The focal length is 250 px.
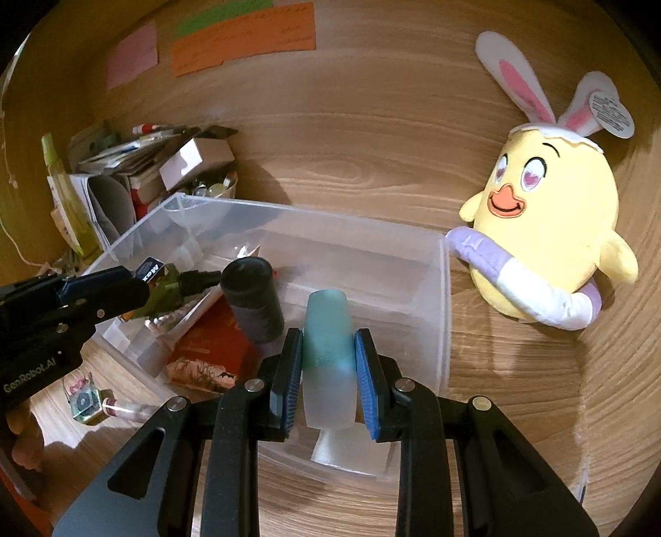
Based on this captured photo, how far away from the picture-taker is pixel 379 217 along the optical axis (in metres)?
0.32

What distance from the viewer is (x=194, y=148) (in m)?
0.23

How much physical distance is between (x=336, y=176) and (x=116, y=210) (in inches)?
11.34

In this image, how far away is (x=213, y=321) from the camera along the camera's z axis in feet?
0.59

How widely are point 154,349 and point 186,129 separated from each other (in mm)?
306

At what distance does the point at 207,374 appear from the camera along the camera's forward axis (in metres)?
0.14

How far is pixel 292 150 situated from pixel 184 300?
213 mm

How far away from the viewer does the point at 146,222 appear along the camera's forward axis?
0.19m

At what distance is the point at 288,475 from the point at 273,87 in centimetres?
36.0

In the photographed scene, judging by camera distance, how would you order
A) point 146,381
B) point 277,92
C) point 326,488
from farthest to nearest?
point 277,92 > point 326,488 > point 146,381

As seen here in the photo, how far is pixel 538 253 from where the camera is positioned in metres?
0.13

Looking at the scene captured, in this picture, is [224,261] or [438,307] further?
[224,261]

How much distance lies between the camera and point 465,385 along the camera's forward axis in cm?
15.8

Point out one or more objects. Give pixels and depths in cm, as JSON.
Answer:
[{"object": "red packet", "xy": [210, 343], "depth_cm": 16.0}, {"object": "dark cylindrical container", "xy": [253, 298], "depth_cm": 11.0}]

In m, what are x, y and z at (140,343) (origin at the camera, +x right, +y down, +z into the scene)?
(-0.171, 0.064, 0.184)

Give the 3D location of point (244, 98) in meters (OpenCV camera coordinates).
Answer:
(-0.100, -0.215, 0.247)

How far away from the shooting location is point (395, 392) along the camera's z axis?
0.242ft
